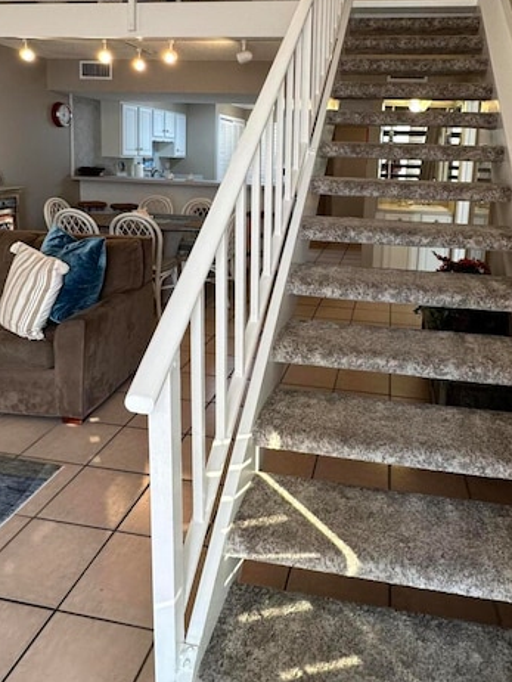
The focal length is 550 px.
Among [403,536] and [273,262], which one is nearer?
[403,536]

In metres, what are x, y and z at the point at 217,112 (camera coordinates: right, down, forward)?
(-0.63, -3.73, 8.49)

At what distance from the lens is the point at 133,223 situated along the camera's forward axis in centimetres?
440

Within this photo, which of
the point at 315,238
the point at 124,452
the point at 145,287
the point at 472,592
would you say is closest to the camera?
the point at 472,592

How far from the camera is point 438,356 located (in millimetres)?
1757

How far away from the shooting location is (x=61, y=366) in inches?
110

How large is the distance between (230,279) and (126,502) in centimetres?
281

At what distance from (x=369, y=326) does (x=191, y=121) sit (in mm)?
7624

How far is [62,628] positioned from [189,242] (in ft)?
11.0

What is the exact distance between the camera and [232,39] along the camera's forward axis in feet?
14.0

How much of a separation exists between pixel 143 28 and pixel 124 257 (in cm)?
241

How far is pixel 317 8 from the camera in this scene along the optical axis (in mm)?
2220

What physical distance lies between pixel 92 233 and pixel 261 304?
122 inches

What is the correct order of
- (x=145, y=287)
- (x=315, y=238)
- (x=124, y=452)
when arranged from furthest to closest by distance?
(x=145, y=287) > (x=124, y=452) > (x=315, y=238)

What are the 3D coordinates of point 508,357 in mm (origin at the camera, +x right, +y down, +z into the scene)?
(797, 44, 1717)

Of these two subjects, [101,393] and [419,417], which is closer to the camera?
[419,417]

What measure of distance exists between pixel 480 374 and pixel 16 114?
5.68 metres

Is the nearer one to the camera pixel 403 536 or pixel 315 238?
pixel 403 536

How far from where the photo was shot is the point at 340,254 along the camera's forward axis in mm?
6841

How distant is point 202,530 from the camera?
141cm

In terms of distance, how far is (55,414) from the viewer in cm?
288

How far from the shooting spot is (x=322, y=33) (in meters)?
2.46

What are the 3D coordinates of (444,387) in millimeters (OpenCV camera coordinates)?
(870, 194, 2548)
